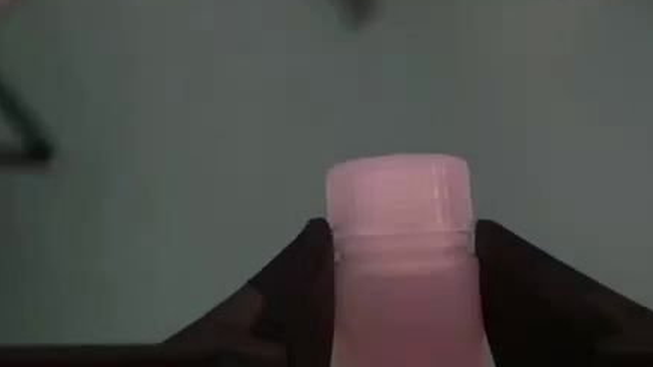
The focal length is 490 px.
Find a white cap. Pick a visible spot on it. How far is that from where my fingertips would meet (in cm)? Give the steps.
Where the fingertips would meet: pixel (407, 246), depth ≈ 11.0 cm
White cap: pixel (399, 193), depth ≈ 9.9 cm
Ahead = object depth - fingertip depth = 9.9 - 11.0 = -1.1 cm
Right of the fingertips ≈ -0.3 cm
Down from the fingertips ≈ -1.3 cm
Total distance = √(ahead² + right² + down²) = √((-1.1)² + (-0.3)² + (-1.3)²) = 1.7 cm
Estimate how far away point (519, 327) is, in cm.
7.9
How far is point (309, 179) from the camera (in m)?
0.303
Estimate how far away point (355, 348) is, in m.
0.093
